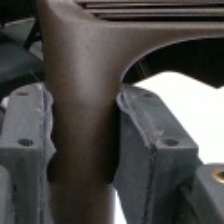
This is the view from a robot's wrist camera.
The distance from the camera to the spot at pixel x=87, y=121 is 10 cm.
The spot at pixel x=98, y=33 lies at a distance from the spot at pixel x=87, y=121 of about 2 cm.
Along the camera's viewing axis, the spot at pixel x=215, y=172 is 8 cm out.
